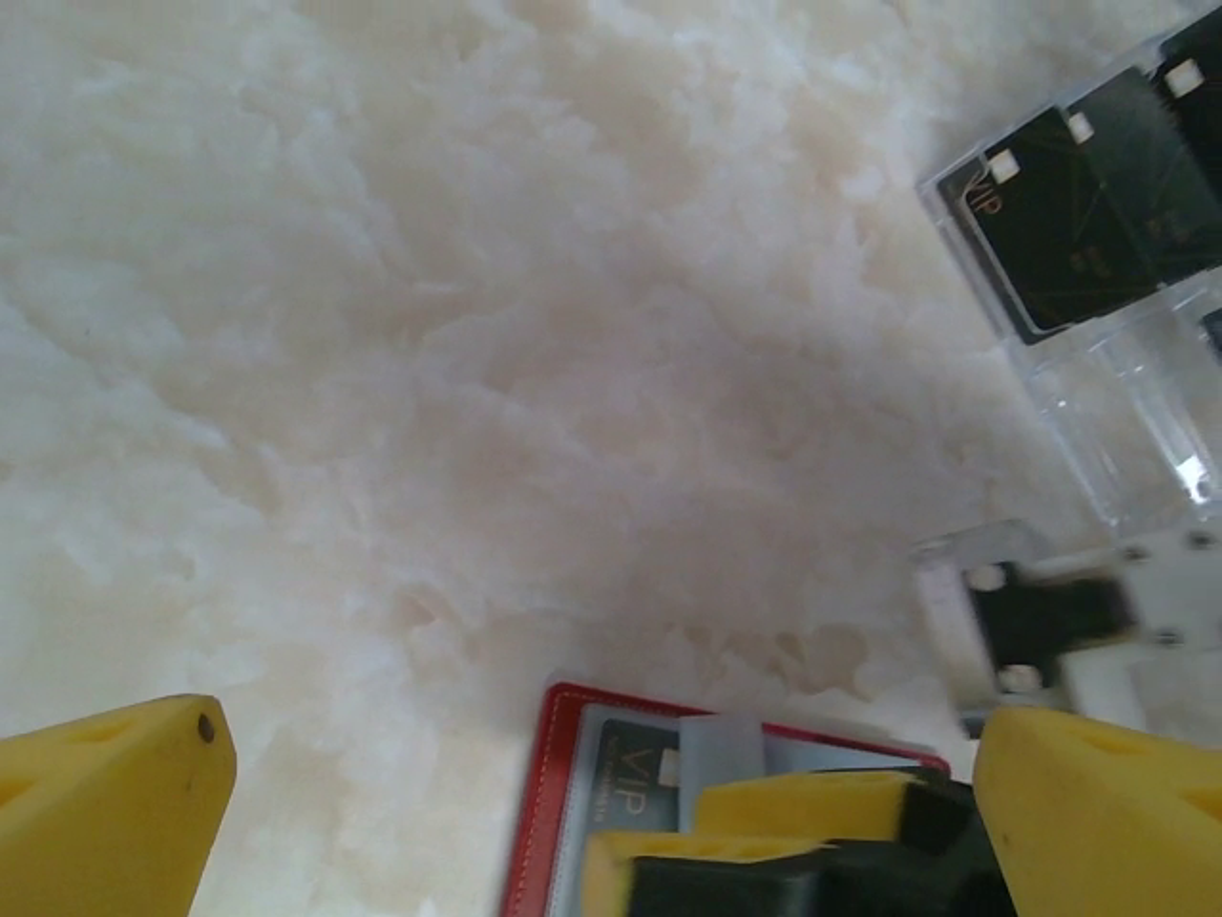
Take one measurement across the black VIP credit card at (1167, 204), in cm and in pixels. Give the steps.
Physical size ≈ 8.3 cm
Endpoints: (1100, 87), (1204, 268)
Apparent size = sqrt((1204 - 1100)^2 + (268 - 87)^2) = 209 px
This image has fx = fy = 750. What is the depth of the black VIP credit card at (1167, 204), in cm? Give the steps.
Depth = focal length * physical size / apparent size = 750 * 8.3 / 209 = 29.8 cm
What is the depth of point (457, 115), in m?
0.27
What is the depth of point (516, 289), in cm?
26.4
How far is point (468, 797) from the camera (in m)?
0.23
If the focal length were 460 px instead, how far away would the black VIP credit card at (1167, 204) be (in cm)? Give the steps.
Depth = focal length * physical size / apparent size = 460 * 8.3 / 209 = 18.3 cm
